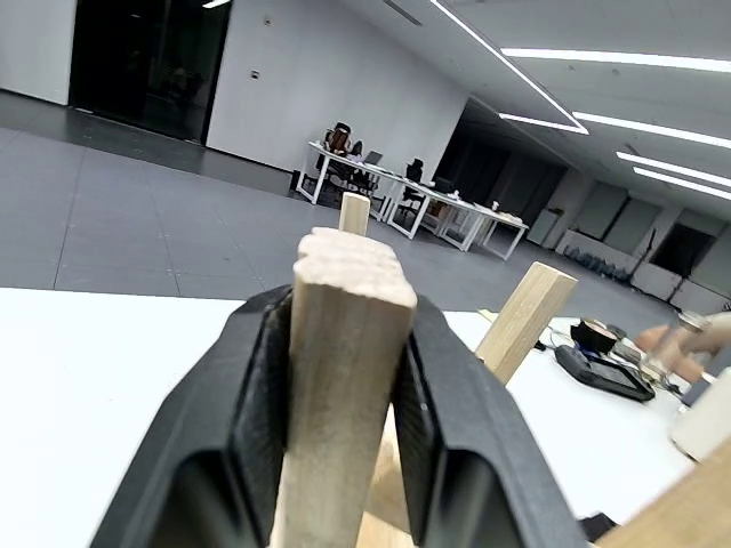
The difference in camera distance, pixel x=19, y=531 minus pixel x=338, y=268, is 118 mm.
Pixel x=540, y=298 and pixel x=439, y=393 differ in depth, and the closer of them is pixel x=439, y=393.
Comparing how far pixel x=281, y=328 and pixel x=114, y=399 are from the camera, the farther is pixel x=114, y=399.
The camera is separated from pixel x=490, y=376 by 72 mm.
